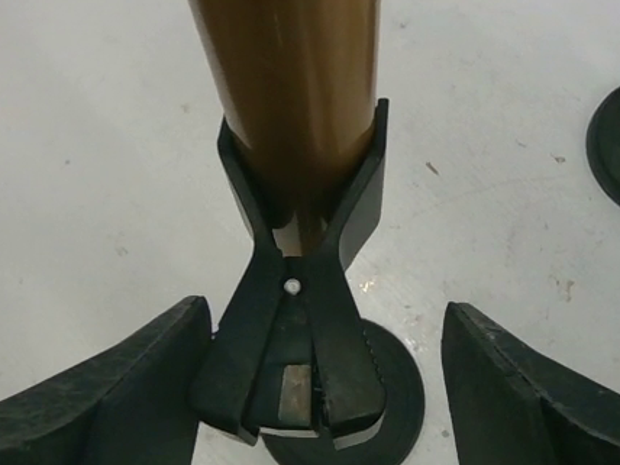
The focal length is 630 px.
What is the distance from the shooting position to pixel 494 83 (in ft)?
1.561

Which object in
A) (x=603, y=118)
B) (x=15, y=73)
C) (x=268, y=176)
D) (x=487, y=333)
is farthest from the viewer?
(x=15, y=73)

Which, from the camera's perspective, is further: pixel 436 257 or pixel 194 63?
pixel 194 63

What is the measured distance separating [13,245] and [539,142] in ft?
1.297

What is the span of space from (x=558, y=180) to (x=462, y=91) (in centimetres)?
9.8

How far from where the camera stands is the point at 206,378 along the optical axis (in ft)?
0.417

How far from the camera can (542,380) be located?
9.2cm

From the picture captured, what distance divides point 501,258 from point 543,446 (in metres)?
0.373

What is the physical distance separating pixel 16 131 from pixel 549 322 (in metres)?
0.424

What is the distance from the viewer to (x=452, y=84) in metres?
0.479

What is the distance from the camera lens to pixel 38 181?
48.6 centimetres

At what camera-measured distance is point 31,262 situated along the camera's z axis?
1.528 ft

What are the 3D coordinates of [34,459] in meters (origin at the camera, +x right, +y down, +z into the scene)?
(-0.027, 0.023, 0.063)

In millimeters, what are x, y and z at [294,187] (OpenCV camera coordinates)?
(-3, -10, 139)

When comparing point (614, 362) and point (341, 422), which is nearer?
point (341, 422)

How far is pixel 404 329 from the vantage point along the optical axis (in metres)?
0.426

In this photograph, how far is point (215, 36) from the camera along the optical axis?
10.6 centimetres

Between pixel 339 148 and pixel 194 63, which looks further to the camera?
pixel 194 63

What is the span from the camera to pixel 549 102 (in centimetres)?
46.7

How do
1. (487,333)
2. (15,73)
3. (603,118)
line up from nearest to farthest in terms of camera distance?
(487,333) → (603,118) → (15,73)

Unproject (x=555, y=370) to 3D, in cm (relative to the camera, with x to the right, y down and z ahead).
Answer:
(3.9, 2.2, 9.8)

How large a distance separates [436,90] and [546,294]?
17.4 centimetres

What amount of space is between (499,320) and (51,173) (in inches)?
13.69
